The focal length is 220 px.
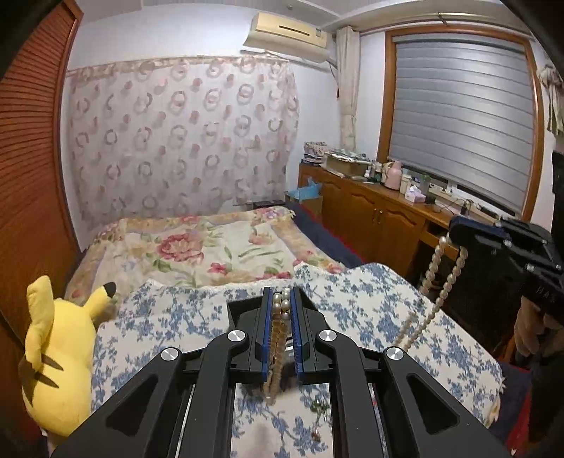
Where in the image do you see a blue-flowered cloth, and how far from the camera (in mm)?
(183, 316), 340 mm

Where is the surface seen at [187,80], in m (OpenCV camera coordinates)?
(-0.837, -1.408, 1.402)

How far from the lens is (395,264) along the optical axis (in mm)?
1424

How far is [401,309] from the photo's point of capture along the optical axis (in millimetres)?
395

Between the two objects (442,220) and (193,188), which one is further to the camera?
(193,188)

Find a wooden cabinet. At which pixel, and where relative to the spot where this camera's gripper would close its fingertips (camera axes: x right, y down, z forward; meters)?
(381, 211), offset (0.734, -0.246, 1.347)

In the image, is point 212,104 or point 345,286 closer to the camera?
point 345,286

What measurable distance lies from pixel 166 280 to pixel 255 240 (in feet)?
1.767

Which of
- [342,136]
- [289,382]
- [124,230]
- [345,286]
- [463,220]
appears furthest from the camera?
[342,136]

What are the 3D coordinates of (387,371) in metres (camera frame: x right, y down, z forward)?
(0.036, 0.045, 0.058)

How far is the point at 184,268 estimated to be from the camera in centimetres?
88.7

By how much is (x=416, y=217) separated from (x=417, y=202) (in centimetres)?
17.8

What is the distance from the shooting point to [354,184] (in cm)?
168.2

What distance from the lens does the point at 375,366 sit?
65 mm

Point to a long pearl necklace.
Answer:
(447, 284)

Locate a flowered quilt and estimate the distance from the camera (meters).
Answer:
(212, 247), 1.077 meters

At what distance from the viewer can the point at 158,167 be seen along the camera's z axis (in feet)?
5.422

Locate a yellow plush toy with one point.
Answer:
(60, 348)

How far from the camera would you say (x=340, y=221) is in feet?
6.208

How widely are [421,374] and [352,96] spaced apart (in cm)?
240.9

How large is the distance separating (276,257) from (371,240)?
0.919 meters

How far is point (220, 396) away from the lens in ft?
0.163
